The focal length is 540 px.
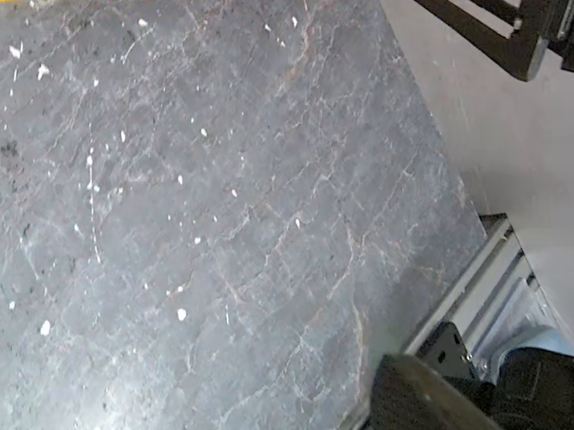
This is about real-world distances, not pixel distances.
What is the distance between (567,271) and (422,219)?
0.234 m

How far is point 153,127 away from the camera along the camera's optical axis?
43.2 centimetres

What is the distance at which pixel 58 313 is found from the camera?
35.3 centimetres

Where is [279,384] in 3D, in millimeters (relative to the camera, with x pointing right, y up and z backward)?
(-14, -125, -496)

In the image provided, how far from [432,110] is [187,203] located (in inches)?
19.01

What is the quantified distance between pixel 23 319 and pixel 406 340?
408 mm

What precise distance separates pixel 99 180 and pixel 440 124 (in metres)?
0.564

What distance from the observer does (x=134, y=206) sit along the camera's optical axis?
409 mm

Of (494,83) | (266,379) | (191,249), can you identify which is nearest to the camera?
(191,249)

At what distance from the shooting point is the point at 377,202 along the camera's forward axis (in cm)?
64.2

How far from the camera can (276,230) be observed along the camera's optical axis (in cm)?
52.2

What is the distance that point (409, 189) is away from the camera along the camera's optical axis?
69.1 cm

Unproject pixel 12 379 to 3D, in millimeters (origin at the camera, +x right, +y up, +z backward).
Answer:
(-168, -97, -326)

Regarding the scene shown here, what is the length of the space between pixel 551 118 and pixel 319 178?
0.334 meters

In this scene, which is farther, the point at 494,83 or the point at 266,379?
the point at 494,83

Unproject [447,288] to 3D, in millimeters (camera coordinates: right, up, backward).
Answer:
(162, -66, -708)

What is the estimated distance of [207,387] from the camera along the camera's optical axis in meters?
0.440

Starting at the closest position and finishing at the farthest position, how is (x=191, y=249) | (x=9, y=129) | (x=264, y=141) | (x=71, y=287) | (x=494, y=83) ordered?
1. (x=9, y=129)
2. (x=71, y=287)
3. (x=191, y=249)
4. (x=264, y=141)
5. (x=494, y=83)

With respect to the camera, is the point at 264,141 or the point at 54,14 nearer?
the point at 54,14

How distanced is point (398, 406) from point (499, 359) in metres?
0.672

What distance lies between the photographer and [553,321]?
0.866 metres

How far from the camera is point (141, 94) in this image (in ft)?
1.402

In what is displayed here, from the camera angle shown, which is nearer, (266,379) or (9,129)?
(9,129)
